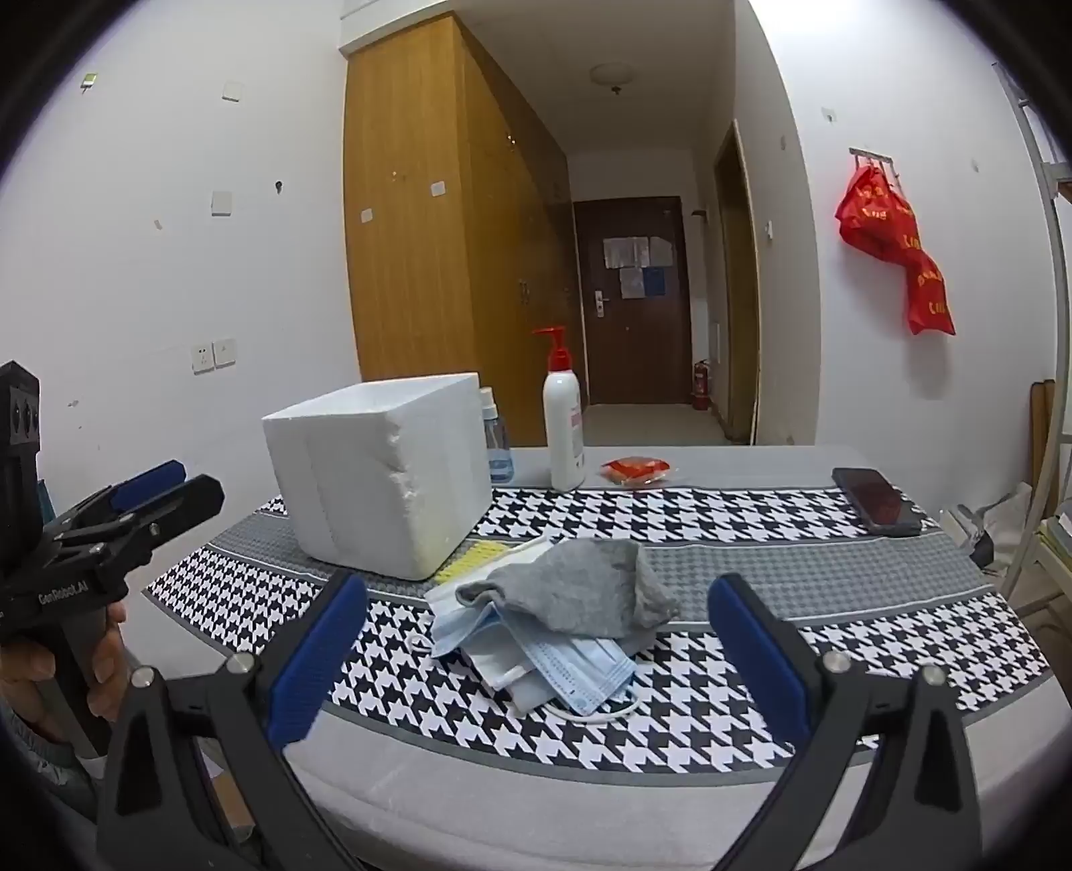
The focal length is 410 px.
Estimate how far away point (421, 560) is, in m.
0.345
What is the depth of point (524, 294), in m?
2.109
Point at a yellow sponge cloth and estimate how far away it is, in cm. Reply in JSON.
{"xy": [473, 560], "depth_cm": 35.4}
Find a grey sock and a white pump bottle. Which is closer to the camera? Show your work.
Grey sock: pixel (577, 587), depth: about 25.3 cm
White pump bottle: pixel (563, 423), depth: about 48.3 cm
Compare the depths: 25.3 < 48.3
Closer to the camera: grey sock
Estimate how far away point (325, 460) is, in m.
0.332
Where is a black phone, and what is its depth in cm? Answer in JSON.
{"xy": [875, 500], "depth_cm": 35.6}
